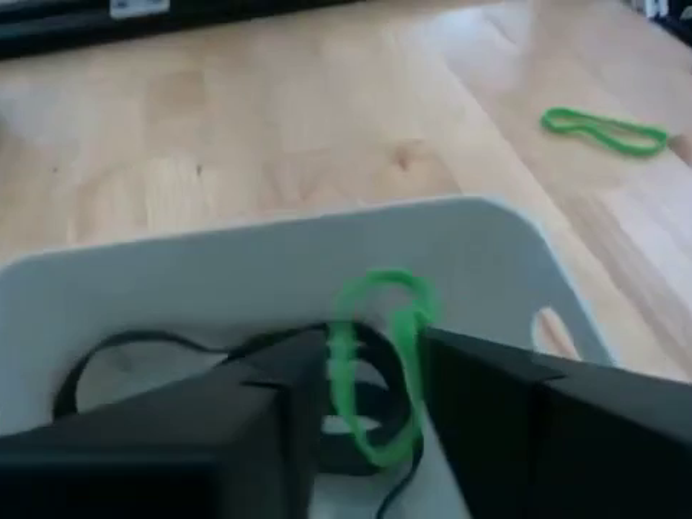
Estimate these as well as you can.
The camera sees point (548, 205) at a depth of 27.7 cm.
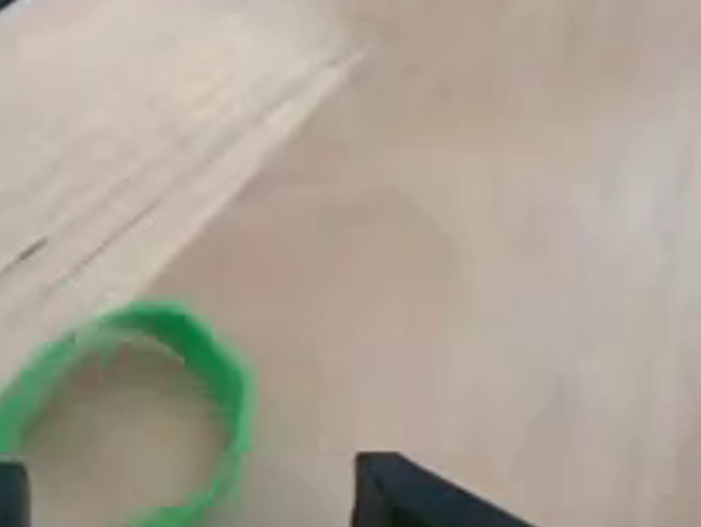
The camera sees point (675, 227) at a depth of 16.3 cm.
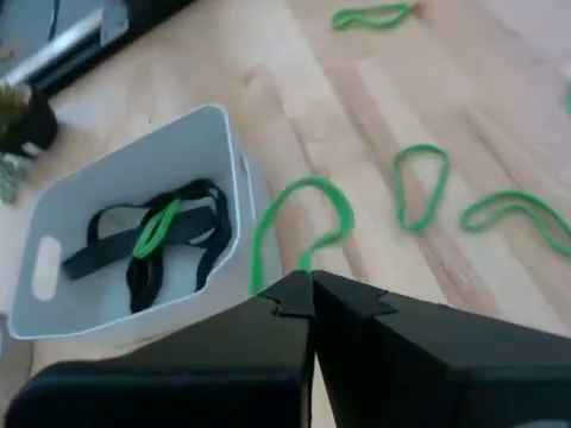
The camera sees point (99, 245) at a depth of 32.7 cm.
